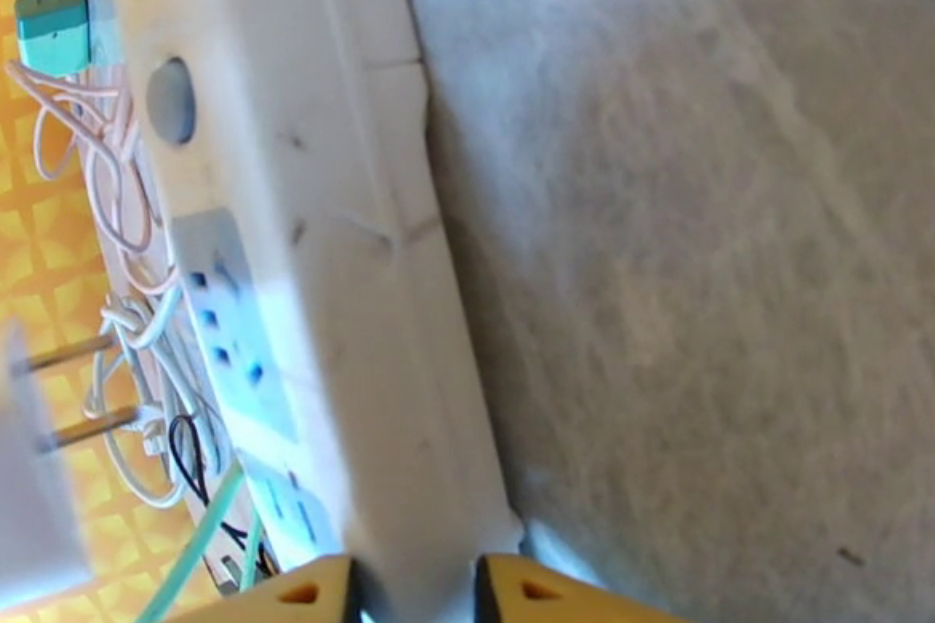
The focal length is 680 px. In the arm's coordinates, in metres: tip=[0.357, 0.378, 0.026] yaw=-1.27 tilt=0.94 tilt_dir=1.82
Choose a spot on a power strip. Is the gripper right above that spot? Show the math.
Power strip: at (272, 55)
Going straight down, the gripper lands at: (436, 555)
Error right in the picture ≈ -0.025 m
Error up in the picture ≈ 0.067 m
Picture right, in the arm's axes = (cos(yaw), sin(yaw)) = (cos(-1.27), sin(-1.27)) = (0.296, -0.955)
Picture up, in the arm's axes = (-sin(yaw), cos(yaw)) = (0.955, 0.296)
Move = error right · picture right + error up · picture up = -0.025 · (0.296, -0.955) + 0.067 · (0.955, 0.296) = (0.057, 0.044) m
Target = tip + move = (0.357, 0.378) + (0.057, 0.044) = (0.414, 0.422) m
Length of the move = √(0.057² + 0.044²) = 0.072 m
Lined up (within 0.02 m)? 0.072 ≥ 0.02, so no
